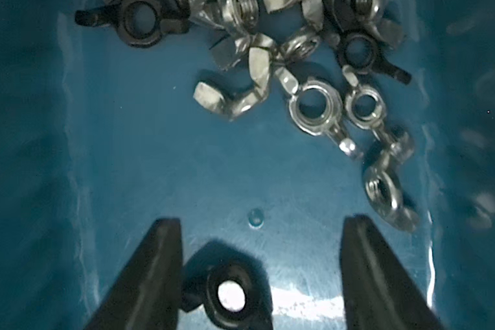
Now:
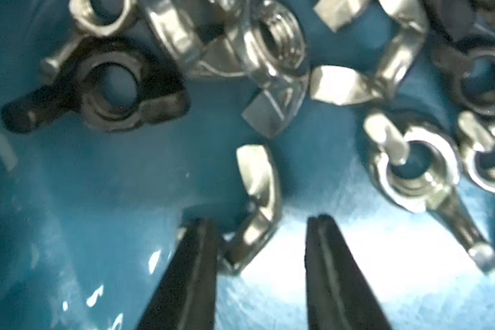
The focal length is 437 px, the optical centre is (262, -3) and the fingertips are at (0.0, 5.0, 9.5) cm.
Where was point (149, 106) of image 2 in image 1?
[166, 23]
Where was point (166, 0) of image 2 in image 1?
out of view
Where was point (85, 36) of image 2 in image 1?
out of view
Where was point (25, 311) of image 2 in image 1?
[53, 154]
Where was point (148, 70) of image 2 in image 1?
[165, 9]
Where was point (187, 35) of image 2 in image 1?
out of view
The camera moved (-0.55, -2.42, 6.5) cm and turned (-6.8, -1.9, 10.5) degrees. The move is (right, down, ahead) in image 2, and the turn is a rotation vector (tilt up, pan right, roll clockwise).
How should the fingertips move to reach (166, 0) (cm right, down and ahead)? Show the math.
Same point in image 1: out of view, so can't triangulate
Depth ≈ 8.8 cm
Right of the camera = (x − centre x) × depth / focal length = (166 − 262) × 8.8 / 437 = -1.9 cm
Down from the camera = (y − centre y) × depth / focal length = (0 − (-3)) × 8.8 / 437 = 0.1 cm
From the fingertips = (right, down, depth) − fingertips = (-1.9, 0.1, 8.8) − (0.0, 5.0, 9.5) = (-1.9, -4.9, -0.7) cm
Would closing now pinch that exact spot? no
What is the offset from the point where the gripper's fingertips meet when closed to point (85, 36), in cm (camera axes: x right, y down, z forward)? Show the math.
Same point in image 1: out of view, so can't triangulate
Depth ≈ 9.7 cm
Right of the camera = (x − centre x) × depth / focal length = (85 − 262) × 9.7 / 437 = -3.9 cm
Down from the camera = (y − centre y) × depth / focal length = (36 − (-3)) × 9.7 / 437 = 0.9 cm
From the fingertips = (right, down, depth) − fingertips = (-3.9, 0.9, 9.7) − (0.0, 5.0, 9.5) = (-3.9, -4.1, 0.2) cm
Would closing now pinch that exact spot? no
